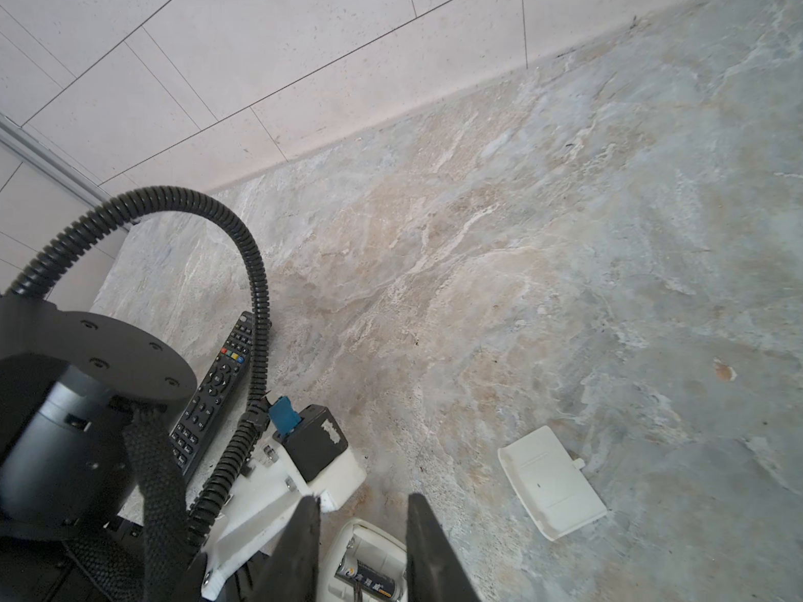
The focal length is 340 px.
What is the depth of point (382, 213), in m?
0.36
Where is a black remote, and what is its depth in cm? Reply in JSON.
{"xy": [214, 397], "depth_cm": 33.4}
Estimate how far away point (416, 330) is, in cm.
28.2
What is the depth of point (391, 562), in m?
0.21
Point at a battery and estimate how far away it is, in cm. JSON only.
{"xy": [367, 577], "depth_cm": 20.2}
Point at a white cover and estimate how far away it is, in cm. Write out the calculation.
Pixel: (551, 483)
Endpoints: (518, 498), (583, 466)
Span in pixels = √((583 − 518)² + (498 − 466)²) = 72 px
True span ≈ 3.9 cm
Distance from the camera = focal length × true span / span in pixels = 340 × 3.9 / 72 = 18.4 cm
